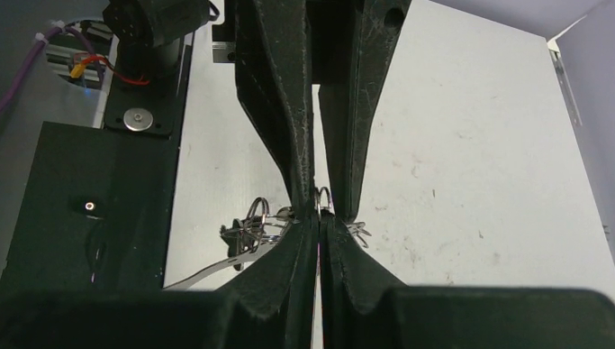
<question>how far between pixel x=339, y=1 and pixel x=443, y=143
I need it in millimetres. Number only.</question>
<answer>488</answer>
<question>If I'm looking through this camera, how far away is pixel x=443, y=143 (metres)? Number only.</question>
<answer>0.596</answer>
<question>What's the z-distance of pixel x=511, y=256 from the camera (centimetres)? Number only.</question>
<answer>55.9</answer>
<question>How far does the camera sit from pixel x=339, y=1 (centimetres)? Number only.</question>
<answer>15.1</answer>
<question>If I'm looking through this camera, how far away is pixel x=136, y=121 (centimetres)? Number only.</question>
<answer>44.0</answer>
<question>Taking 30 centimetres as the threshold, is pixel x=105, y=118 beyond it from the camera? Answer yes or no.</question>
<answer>Yes</answer>
